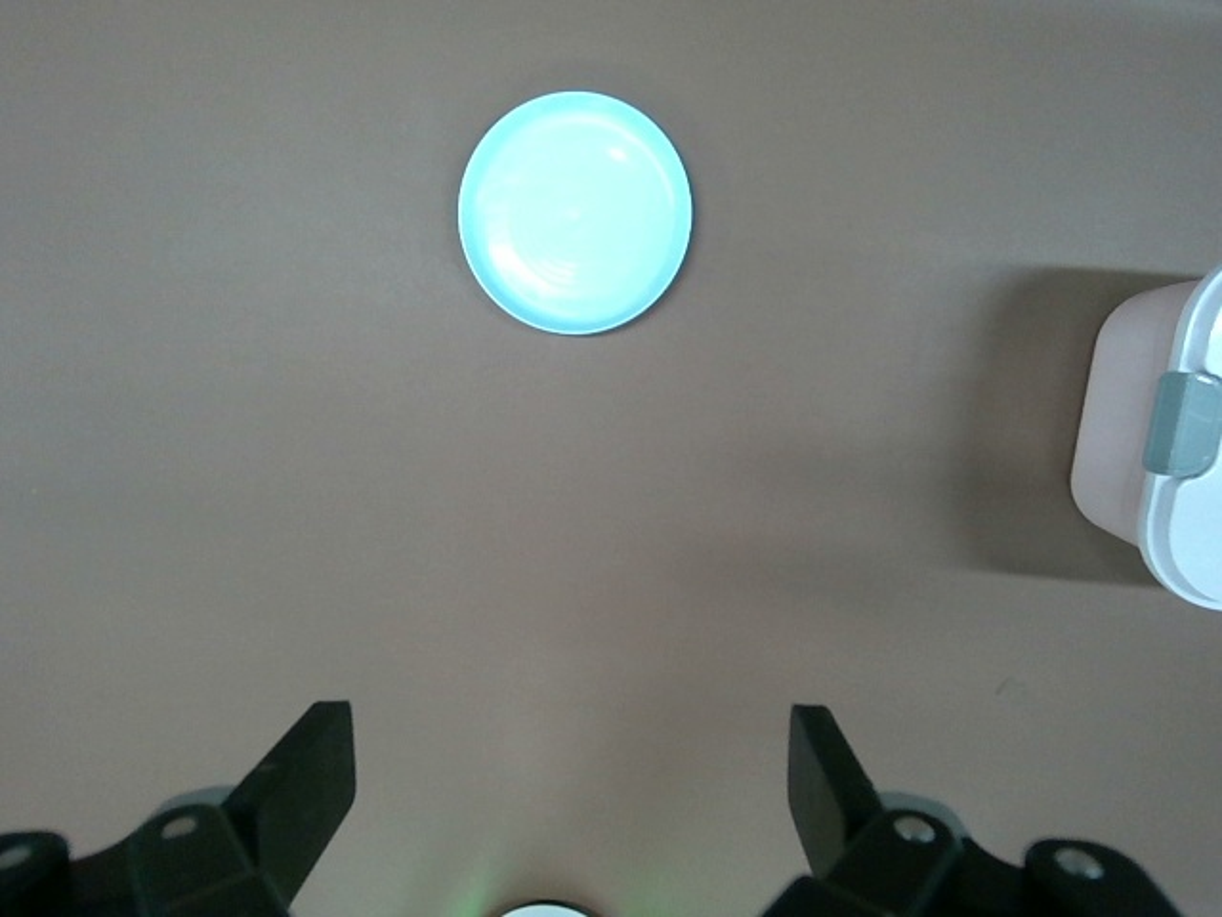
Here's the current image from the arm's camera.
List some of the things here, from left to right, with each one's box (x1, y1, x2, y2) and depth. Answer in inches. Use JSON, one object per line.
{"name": "light blue plate", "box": [458, 92, 693, 334], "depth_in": 23.5}
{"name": "white plastic food container", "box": [1071, 267, 1222, 609], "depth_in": 18.7}

